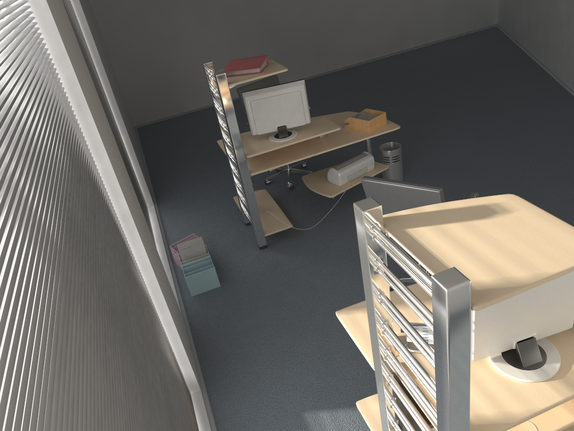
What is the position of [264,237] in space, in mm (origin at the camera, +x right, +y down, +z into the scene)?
(-198, 189, 4346)

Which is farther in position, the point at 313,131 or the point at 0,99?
the point at 313,131

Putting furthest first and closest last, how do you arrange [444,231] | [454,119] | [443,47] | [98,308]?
[443,47]
[454,119]
[444,231]
[98,308]

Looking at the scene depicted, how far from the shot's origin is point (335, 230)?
14.6 ft

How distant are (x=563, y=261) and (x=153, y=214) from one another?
4411 millimetres

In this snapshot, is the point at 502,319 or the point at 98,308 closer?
the point at 98,308

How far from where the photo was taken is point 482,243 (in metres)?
1.54

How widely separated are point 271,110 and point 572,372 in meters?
2.93

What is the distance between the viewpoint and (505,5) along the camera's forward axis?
881 centimetres

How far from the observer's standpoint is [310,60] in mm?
8562

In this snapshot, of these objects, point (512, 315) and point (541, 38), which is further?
point (541, 38)

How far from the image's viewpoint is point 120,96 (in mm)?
6443

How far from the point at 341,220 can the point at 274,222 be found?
62 centimetres

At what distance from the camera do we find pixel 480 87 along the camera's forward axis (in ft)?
22.5

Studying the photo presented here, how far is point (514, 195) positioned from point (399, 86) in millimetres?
6093

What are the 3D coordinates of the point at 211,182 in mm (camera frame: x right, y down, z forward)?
(-882, -381, 5776)

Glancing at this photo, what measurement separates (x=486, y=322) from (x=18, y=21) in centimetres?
185

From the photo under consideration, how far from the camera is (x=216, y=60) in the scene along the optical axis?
316 inches

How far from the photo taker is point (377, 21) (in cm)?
865

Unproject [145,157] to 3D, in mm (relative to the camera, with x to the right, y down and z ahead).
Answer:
(-1952, -800, 6855)

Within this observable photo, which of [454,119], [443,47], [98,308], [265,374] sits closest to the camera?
[98,308]

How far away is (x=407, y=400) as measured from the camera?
1947 millimetres

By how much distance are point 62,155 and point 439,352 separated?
130cm
